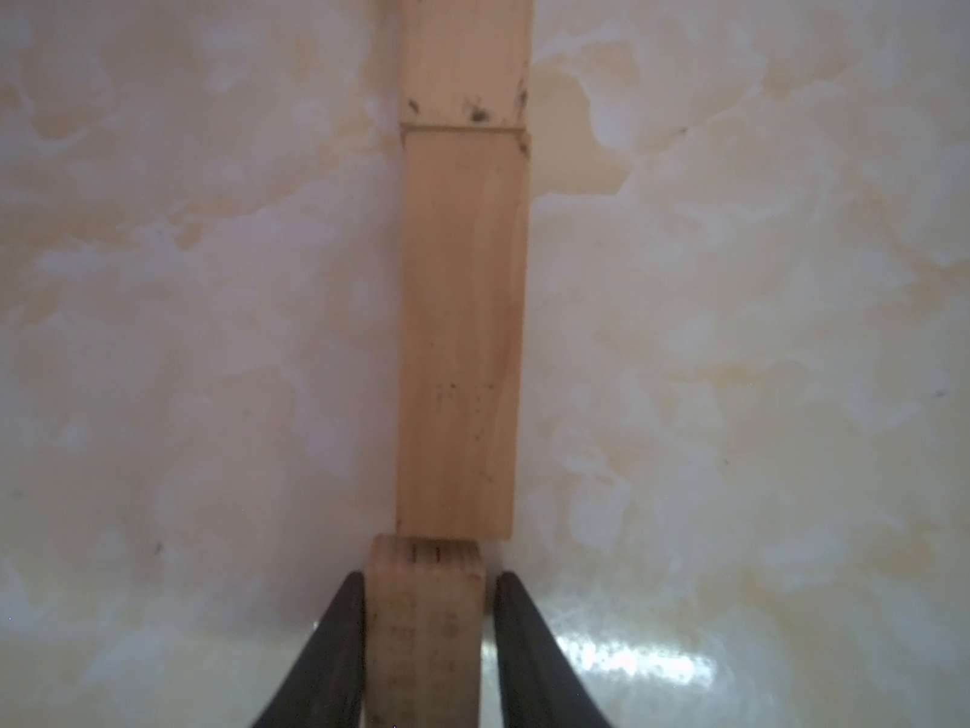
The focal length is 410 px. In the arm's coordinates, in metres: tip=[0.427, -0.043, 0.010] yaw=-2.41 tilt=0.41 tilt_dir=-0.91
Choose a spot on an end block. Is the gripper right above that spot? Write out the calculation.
End block: at (425, 629)
Going straight down, the gripper lands at: (434, 591)
Gap right in the picture ≈ -0.003 m
Gap up in the picture ≈ 0.003 m
Picture right, in the arm's axes = (cos(yaw), sin(yaw)) = (cos(-2.41), sin(-2.41)) = (-0.744, -0.668)
Picture up, in the arm's axes = (-sin(yaw), cos(yaw)) = (0.668, -0.744)
Move = gap right · picture right + gap up · picture up = -0.003 · (-0.744, -0.668) + 0.003 · (0.668, -0.744) = (0.004, 0.000) m
Target = tip + move = (0.427, -0.043) + (0.004, 0.000) = (0.431, -0.043) m
Distance to move = √(0.004² + 0.000²) = 0.004 m
Lined up (within 0.02 m)? 0.004 < 0.02, so yes
